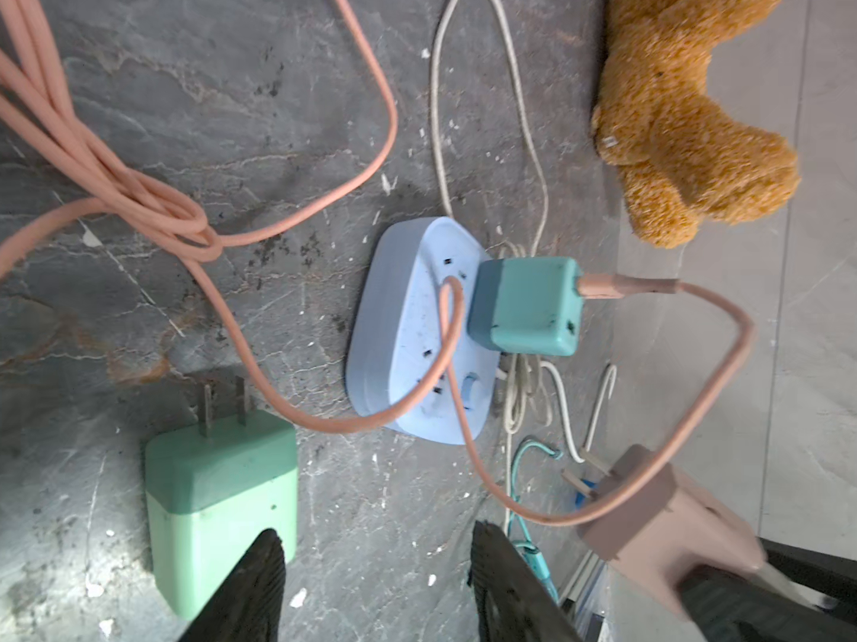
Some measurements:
How far is the teal charger near (525, 318) from my fingertips in cm?
Answer: Roughly 12.4 cm.
